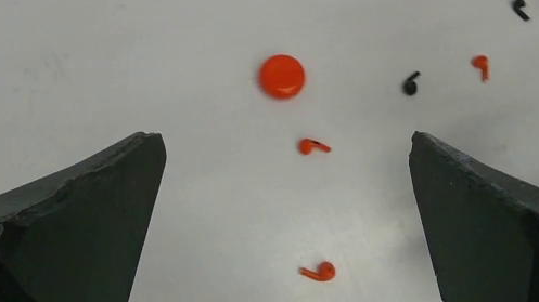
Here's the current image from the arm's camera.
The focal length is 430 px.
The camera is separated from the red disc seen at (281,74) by 44.7 cm.
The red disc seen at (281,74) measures 4.8 cm across.
